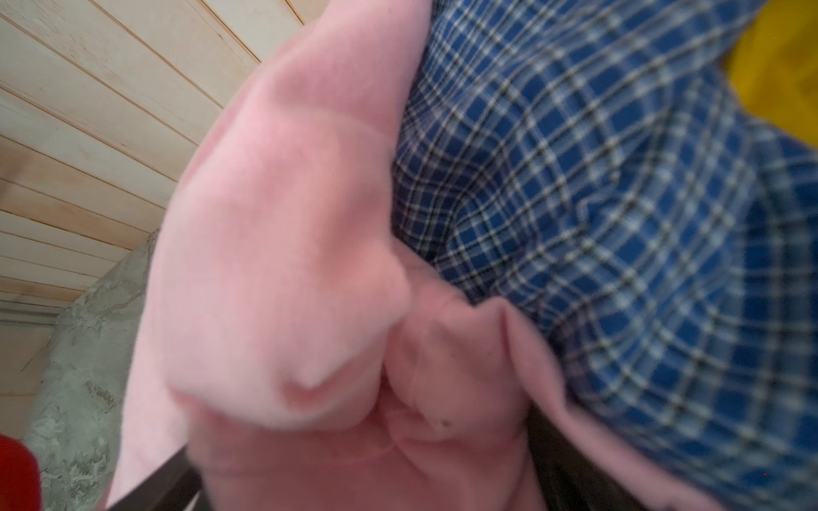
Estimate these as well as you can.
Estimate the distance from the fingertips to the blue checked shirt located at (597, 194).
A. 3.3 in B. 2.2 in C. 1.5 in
A. 3.3 in

